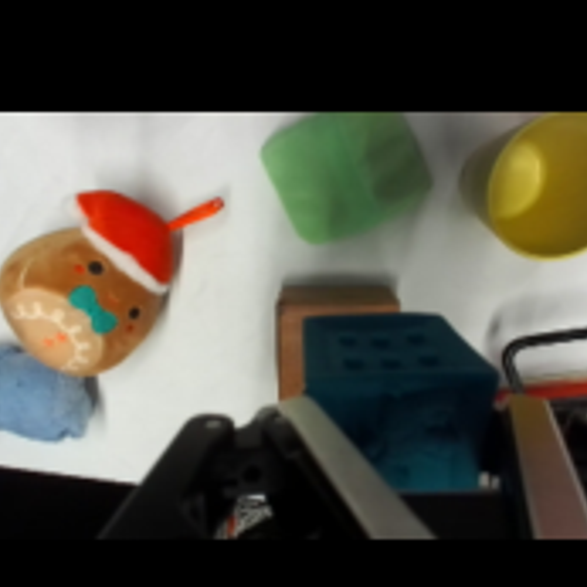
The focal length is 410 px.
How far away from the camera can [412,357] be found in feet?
0.414

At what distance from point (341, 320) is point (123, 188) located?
0.758 ft

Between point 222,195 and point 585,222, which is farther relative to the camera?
point 222,195

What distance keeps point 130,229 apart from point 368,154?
0.159m

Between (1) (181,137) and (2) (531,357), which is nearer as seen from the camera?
(1) (181,137)

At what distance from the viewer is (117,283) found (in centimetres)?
27.4

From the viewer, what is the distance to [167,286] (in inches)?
12.19

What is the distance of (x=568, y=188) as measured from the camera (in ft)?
0.891

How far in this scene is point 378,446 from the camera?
0.392 ft

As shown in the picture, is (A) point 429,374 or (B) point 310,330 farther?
(B) point 310,330

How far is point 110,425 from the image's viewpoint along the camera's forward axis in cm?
37.7

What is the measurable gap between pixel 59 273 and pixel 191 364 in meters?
0.132

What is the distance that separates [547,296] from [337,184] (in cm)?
19.4

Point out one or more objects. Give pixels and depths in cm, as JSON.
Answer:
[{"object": "blue cube", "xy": [398, 395], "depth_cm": 11.6}, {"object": "wooden block", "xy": [330, 303], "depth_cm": 29.4}]

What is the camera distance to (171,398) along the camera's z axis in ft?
1.197

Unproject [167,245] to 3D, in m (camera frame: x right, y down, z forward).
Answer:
(-0.088, -0.033, 0.293)

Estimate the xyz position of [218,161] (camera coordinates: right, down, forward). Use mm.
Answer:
(-54, -95, 306)

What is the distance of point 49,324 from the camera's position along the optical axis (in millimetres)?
264
